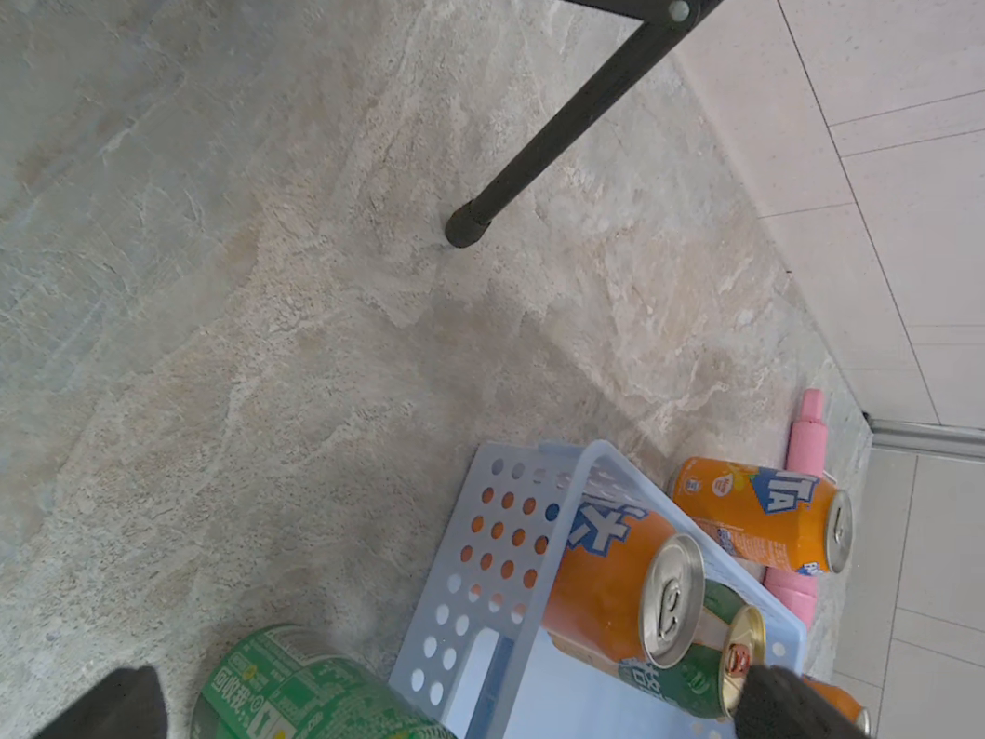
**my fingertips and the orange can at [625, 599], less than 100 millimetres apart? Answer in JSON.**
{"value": false}

